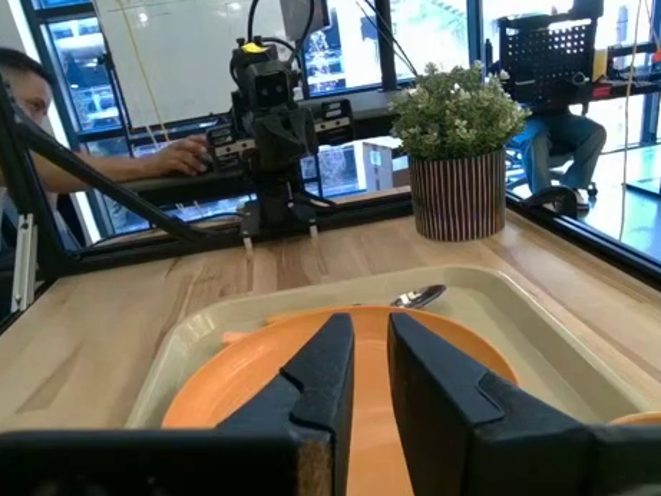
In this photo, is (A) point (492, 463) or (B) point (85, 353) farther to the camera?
(B) point (85, 353)

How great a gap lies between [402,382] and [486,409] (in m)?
0.03

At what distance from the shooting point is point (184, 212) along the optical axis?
3.503 feet

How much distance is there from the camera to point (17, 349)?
526 millimetres

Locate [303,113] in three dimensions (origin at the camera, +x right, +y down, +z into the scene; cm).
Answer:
(-3.2, -16.0, 55.7)

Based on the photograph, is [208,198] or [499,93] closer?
[499,93]

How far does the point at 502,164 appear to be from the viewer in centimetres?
63.1

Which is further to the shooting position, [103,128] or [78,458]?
[103,128]

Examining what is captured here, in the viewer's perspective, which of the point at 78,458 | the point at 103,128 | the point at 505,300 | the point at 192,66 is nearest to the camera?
the point at 78,458

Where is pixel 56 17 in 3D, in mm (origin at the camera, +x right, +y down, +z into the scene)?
(-1780, -1495, 3006)

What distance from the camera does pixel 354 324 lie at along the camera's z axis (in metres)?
0.43

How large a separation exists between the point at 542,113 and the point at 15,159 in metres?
2.66

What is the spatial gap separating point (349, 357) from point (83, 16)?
3692mm

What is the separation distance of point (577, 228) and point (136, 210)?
63.3cm

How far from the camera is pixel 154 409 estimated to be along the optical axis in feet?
1.25

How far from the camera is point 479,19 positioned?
3391 mm

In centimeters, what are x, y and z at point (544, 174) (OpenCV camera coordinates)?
(129.0, -44.5, 281.0)

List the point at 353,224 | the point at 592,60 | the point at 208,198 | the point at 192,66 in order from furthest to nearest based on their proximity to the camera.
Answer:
the point at 192,66 → the point at 592,60 → the point at 208,198 → the point at 353,224

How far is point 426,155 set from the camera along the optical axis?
0.62 m

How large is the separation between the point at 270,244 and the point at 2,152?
402 millimetres

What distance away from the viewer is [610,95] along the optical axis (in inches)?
96.05

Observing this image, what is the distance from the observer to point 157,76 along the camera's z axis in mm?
2966

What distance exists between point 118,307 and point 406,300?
0.37 meters
